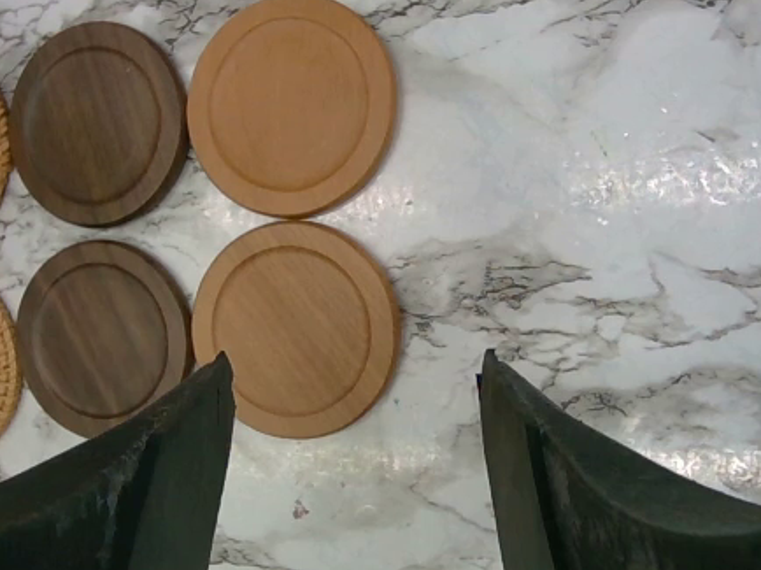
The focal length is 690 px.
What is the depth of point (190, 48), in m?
0.296
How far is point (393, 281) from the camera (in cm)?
27.8
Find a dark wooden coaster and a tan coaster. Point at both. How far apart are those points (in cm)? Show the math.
Dark wooden coaster: pixel (95, 121), depth ≈ 30.1 cm
Tan coaster: pixel (295, 300), depth ≈ 28.2 cm
Gap in the image plane ≈ 12.0 cm
Depth gap = 30.1 − 28.2 = 1.9 cm
Distance = √(gap in the image plane² + depth gap²) = √(12.0² + 1.9²) = 12.1 cm
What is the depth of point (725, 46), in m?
0.246
